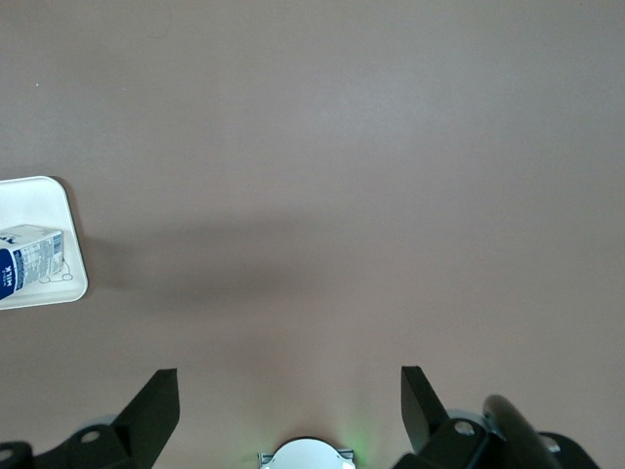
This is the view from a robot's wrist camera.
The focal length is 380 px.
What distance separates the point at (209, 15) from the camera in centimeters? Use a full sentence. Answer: The point at (209, 15) sits 57.4 cm from the camera.
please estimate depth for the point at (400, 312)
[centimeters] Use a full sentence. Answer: From where the picture was taken, the point at (400, 312) is about 67.2 cm away.
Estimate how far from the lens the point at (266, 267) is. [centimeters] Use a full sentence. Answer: Relative to the camera, the point at (266, 267) sits at a depth of 65.5 cm.
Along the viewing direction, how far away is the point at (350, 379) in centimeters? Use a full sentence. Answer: Measured from the camera, the point at (350, 379) is 69.9 cm away.
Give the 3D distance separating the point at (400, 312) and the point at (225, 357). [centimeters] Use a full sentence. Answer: A straight line from the point at (400, 312) to the point at (225, 357) would be 32.9 cm long.
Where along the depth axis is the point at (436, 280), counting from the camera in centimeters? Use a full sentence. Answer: The point at (436, 280) lies at roughly 66.0 cm from the camera.
